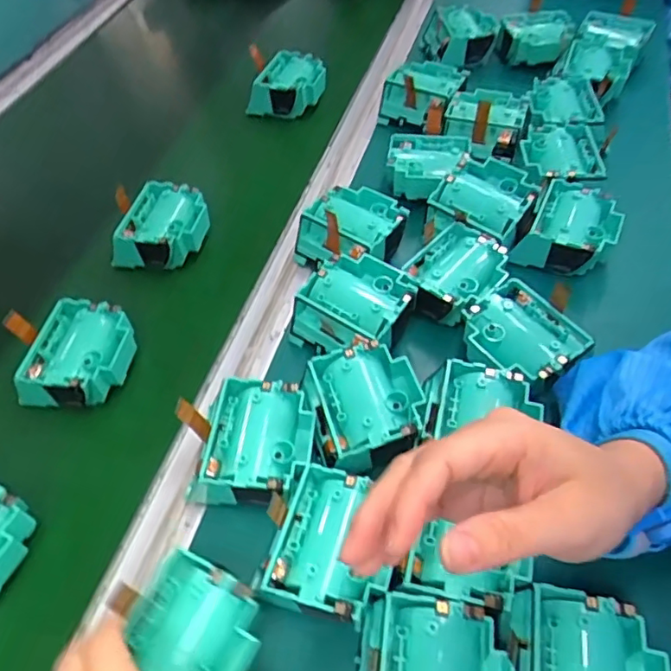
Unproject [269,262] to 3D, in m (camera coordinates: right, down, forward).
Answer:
(-0.060, -0.066, 0.507)

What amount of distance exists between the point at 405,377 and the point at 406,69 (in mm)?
365

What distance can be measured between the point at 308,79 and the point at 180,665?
1.843ft

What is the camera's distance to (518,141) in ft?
1.738

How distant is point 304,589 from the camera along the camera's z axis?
29.5 cm

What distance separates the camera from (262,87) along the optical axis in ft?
1.992

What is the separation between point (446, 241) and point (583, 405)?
0.169m

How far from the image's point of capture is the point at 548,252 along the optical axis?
1.478 ft

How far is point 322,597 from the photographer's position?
0.291m

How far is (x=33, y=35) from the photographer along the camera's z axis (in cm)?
95.0

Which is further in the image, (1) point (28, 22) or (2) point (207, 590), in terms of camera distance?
(1) point (28, 22)

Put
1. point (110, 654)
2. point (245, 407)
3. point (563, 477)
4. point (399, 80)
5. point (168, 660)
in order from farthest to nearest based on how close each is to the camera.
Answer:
point (399, 80) → point (245, 407) → point (168, 660) → point (110, 654) → point (563, 477)

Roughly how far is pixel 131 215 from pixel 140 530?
0.267 meters

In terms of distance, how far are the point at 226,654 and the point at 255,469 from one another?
0.314ft

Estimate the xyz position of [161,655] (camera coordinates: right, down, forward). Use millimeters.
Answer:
(-87, 159, 280)

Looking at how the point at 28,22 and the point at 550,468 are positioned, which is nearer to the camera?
the point at 550,468

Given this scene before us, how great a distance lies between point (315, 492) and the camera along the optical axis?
326mm

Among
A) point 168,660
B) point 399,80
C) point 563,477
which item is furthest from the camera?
point 399,80

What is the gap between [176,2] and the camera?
0.919 meters

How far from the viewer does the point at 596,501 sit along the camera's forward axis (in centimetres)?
20.9

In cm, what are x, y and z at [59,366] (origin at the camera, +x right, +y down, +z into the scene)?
(-19.3, 2.1, 39.4)

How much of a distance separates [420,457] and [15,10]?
1066mm

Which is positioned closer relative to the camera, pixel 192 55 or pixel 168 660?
pixel 168 660
